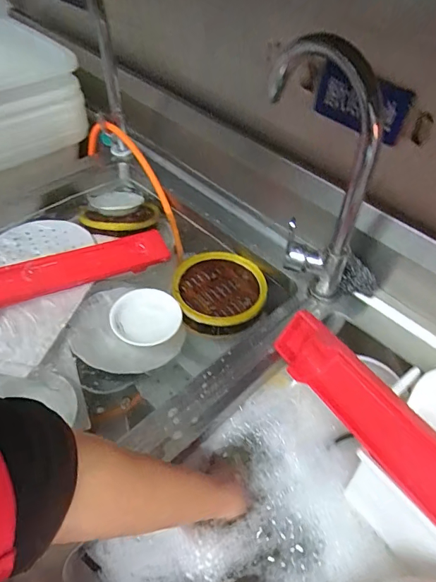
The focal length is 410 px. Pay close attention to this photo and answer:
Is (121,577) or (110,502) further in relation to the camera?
(121,577)

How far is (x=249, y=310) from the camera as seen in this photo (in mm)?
680

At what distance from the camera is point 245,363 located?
22.67 inches

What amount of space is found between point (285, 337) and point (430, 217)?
360 mm

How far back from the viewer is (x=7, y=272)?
68.6 centimetres

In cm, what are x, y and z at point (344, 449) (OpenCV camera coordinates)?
(17.3, 21.6, 55.6)

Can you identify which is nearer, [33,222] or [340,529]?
[340,529]

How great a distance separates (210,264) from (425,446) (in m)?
0.449

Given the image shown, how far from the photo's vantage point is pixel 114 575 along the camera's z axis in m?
0.450

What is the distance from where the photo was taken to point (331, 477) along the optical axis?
0.527 m

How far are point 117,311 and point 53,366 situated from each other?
0.432 ft

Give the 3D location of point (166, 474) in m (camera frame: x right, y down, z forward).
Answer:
(-0.051, 0.180, 0.398)

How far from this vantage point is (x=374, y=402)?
20.21 inches

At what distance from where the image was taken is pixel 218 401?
53.6 cm

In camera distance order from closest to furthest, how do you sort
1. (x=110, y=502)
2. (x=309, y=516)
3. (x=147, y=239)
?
1. (x=110, y=502)
2. (x=309, y=516)
3. (x=147, y=239)

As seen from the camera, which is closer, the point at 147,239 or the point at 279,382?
the point at 279,382

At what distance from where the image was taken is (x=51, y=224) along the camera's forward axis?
803 mm

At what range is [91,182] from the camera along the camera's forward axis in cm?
87.4

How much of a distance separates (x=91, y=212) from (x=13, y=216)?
147 mm

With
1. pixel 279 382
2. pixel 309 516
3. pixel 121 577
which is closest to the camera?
pixel 121 577

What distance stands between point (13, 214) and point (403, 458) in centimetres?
77.5

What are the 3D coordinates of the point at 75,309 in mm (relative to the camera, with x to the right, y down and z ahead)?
(-237, 30, 676)

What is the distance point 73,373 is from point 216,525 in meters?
0.285
